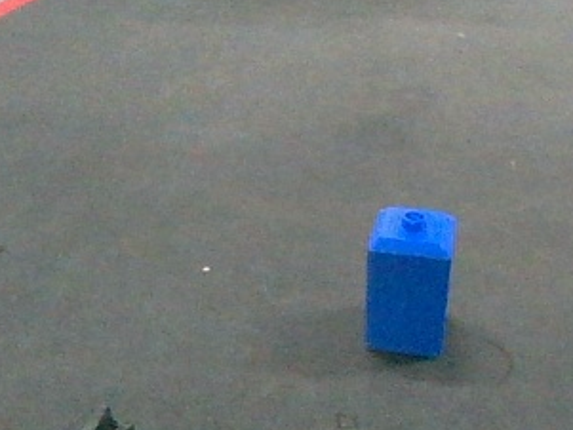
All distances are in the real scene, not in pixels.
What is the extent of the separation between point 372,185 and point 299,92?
0.230 m

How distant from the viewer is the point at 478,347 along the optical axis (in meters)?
0.438

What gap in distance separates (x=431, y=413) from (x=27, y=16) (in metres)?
0.898

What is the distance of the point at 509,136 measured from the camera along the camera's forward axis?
28.46 inches

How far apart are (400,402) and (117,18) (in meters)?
0.834

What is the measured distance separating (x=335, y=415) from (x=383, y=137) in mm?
376

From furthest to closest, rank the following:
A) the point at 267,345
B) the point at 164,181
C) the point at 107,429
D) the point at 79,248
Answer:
the point at 164,181 → the point at 79,248 → the point at 267,345 → the point at 107,429

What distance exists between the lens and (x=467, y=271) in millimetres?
510

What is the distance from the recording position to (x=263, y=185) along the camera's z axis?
0.636 m

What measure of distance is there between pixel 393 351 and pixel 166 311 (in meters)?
0.143

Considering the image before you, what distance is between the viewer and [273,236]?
1.837 feet

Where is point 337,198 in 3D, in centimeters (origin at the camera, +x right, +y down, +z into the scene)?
(4.1, -1.2, 61.2)

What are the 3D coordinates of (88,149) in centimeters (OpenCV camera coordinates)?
(-17.1, -5.7, 70.6)

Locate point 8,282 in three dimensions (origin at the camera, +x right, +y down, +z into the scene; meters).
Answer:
(-0.176, 0.044, 0.517)

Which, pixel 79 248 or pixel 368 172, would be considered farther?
pixel 368 172

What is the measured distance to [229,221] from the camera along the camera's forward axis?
58.3 cm

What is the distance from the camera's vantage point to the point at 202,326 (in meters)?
0.467

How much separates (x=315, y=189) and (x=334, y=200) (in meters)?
0.025

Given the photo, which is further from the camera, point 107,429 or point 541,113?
point 541,113

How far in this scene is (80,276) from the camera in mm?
521

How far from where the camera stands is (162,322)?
473mm

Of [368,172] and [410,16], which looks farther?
[410,16]

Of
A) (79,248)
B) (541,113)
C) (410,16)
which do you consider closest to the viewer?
(79,248)
